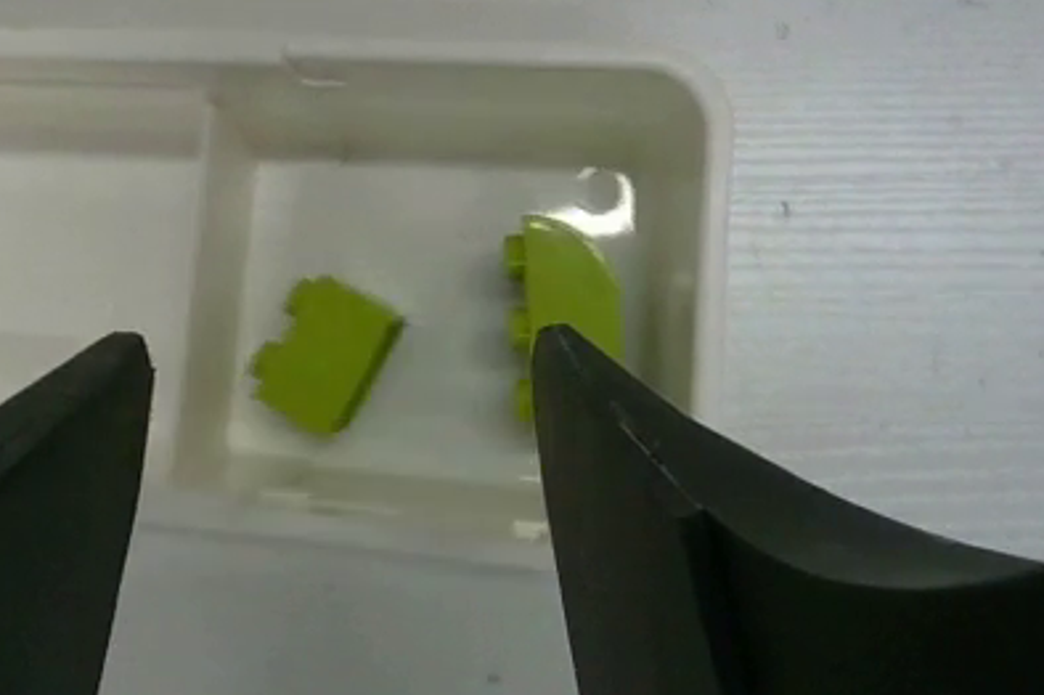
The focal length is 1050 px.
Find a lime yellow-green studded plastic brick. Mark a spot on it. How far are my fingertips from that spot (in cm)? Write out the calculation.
Where the fingertips would meet: pixel (339, 353), depth ≈ 14.9 cm
Lime yellow-green studded plastic brick: pixel (313, 375), depth ≈ 23.0 cm
Forward = object depth - fingertip depth = 23.0 - 14.9 = 8.1 cm
Right of the fingertips ≈ -0.8 cm
Down from the fingertips ≈ 1.5 cm
Straight-line distance = √(forward² + right² + down²) = √(8.1² + (-0.8)² + 1.5²) = 8.3 cm
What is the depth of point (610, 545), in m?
0.10
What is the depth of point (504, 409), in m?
0.25
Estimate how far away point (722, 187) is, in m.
0.20
